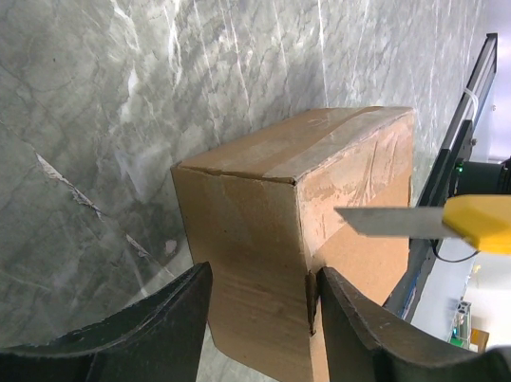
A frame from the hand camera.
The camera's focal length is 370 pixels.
Input: Imagine a barrier running down the left edge of the frame. Which would be nearer to it sideways, the yellow utility knife at (501, 225) or the blade at (376, 222)?
Output: the blade
Input: Placing cropped thumbnails of the blade at (376, 222) and the yellow utility knife at (501, 225) side by side in their original left-to-right order, which would be at the left end, the yellow utility knife at (501, 225) or the blade at (376, 222)?
Output: the blade
